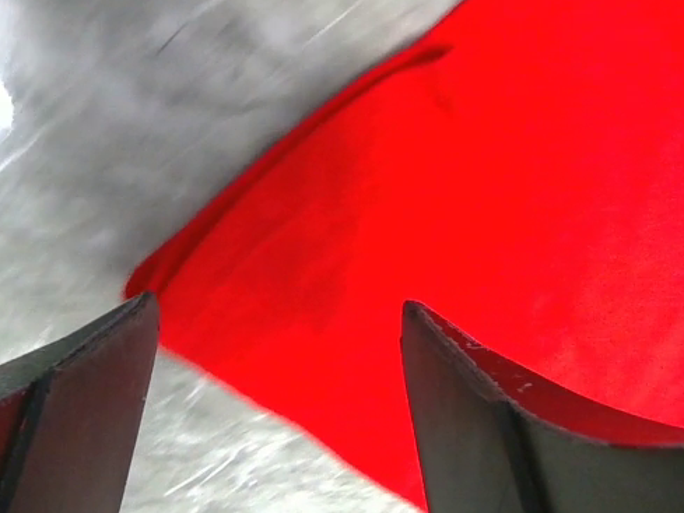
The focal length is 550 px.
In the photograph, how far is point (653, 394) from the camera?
1.117 ft

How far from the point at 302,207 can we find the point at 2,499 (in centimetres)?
12.3

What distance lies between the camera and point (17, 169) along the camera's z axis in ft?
0.459

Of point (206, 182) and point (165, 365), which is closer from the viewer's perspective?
point (206, 182)

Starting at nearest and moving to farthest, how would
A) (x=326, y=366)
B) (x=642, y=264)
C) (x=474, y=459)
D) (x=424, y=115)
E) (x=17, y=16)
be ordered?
(x=474, y=459) → (x=17, y=16) → (x=424, y=115) → (x=326, y=366) → (x=642, y=264)

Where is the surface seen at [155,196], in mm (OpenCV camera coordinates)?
(-55, -18, 159)

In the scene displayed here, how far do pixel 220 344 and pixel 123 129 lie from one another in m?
0.088

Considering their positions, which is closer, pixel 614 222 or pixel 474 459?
pixel 474 459

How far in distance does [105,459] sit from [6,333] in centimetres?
8.3

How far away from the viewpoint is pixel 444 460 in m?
0.108

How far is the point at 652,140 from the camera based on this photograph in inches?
8.67

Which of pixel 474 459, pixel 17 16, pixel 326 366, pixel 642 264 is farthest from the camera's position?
pixel 642 264

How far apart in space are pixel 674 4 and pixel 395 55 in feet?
0.332

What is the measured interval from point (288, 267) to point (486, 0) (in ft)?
0.341

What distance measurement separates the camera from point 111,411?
0.111 metres

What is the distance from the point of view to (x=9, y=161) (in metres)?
0.138

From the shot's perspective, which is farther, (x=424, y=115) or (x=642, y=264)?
(x=642, y=264)

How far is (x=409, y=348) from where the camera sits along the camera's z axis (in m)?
0.142

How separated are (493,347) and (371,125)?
0.443ft

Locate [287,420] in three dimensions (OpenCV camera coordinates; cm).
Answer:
(-2.4, 7.1, 23.7)

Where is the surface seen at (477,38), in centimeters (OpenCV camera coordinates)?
(4.1, -6.6, 16.8)

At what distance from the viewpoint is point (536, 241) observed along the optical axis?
229 mm

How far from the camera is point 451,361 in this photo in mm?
103
